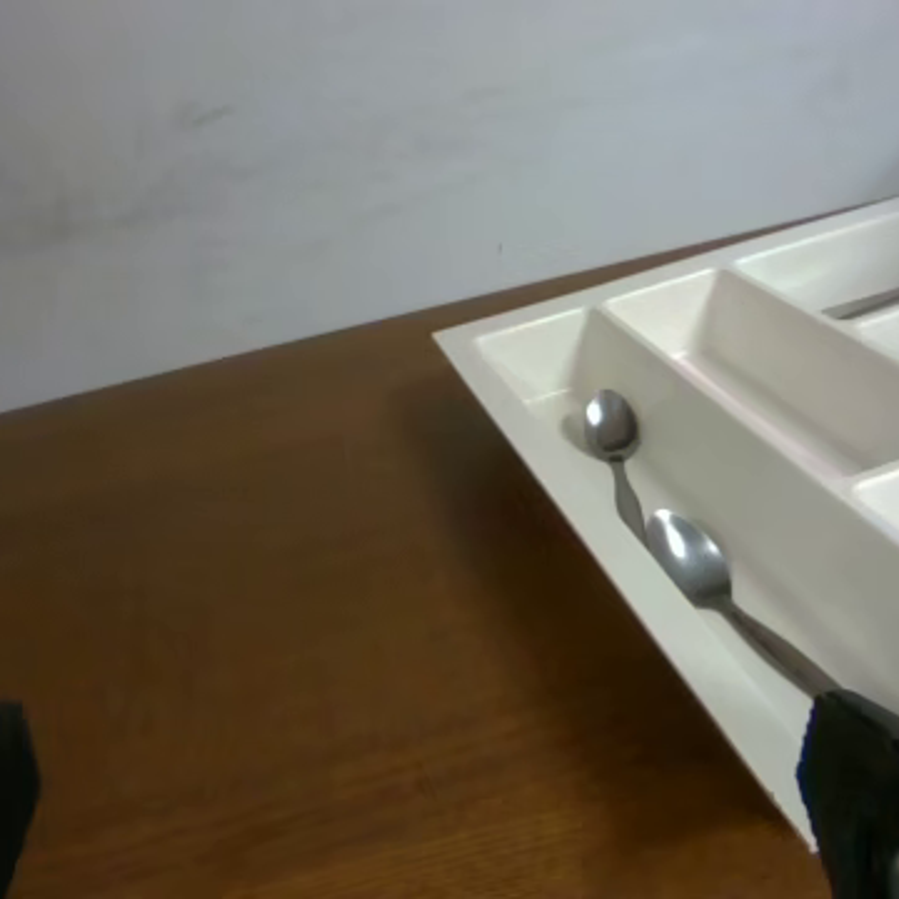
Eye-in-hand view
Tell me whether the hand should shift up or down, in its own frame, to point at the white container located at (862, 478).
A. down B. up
A.
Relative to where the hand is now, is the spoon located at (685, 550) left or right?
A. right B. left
A.
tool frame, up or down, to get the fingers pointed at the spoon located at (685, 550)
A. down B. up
A.
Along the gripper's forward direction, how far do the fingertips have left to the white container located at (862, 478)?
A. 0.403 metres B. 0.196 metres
B.
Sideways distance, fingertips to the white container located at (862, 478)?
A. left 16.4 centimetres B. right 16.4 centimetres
B.
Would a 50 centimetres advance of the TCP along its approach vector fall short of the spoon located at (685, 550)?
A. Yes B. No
B.
